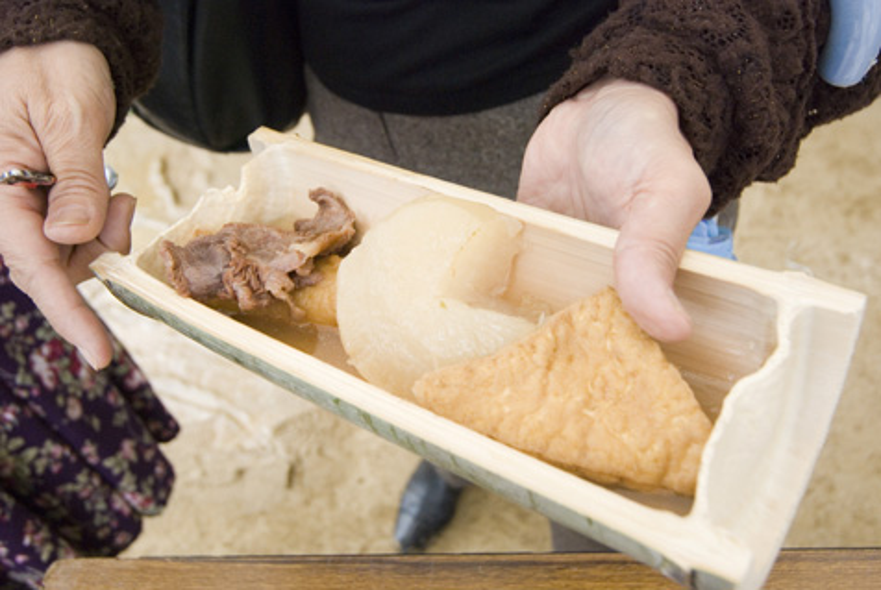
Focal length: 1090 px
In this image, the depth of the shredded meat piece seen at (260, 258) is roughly 15.7 in.
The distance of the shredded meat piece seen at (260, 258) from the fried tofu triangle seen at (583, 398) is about 5.3 in.
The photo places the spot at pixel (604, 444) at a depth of 12.9 in.
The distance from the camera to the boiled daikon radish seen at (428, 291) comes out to 14.6 in.
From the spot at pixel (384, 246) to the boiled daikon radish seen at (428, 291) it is 1.0 in.
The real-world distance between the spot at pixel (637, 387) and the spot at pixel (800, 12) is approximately 6.1 in.
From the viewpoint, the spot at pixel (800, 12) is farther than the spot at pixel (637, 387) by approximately 2.0 in.
